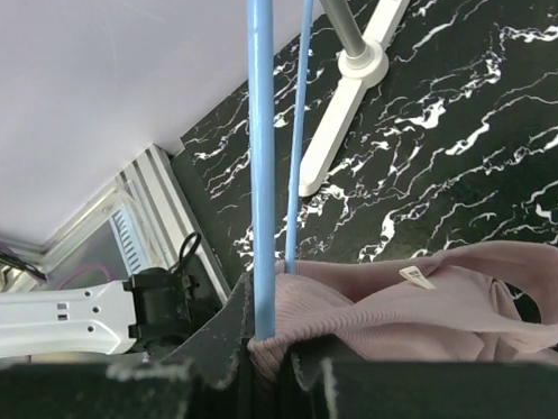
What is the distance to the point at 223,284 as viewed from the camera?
1.880 feet

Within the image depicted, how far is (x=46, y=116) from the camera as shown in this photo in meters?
0.583

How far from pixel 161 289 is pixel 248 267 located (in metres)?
0.141

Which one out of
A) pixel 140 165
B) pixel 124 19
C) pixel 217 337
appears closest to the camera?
pixel 217 337

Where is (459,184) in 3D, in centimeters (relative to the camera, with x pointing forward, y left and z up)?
(47.9, -19.5, 2.6)

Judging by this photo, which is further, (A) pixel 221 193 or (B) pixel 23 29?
(A) pixel 221 193

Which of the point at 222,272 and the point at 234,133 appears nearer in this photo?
the point at 222,272

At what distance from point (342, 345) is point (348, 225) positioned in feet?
1.448

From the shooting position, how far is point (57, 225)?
2.450 ft

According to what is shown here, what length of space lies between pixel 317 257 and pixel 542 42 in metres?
0.343

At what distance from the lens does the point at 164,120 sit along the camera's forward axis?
2.251ft

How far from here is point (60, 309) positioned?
0.388 metres

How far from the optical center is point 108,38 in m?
0.545

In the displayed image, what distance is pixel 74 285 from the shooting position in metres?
0.700

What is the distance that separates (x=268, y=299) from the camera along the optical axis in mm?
95

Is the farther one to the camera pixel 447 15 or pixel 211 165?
pixel 211 165

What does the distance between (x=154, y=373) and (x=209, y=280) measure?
552 millimetres

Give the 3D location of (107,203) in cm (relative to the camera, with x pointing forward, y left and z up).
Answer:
(72.0, 28.4, 0.9)

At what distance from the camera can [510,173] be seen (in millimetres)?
459

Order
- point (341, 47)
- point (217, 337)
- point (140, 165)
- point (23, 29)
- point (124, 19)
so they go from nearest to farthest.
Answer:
1. point (217, 337)
2. point (23, 29)
3. point (124, 19)
4. point (341, 47)
5. point (140, 165)

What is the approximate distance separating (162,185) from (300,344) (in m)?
0.621

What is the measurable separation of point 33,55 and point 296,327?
1.817 feet

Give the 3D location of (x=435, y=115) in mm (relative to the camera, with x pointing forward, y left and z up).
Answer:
(515, -181, 109)
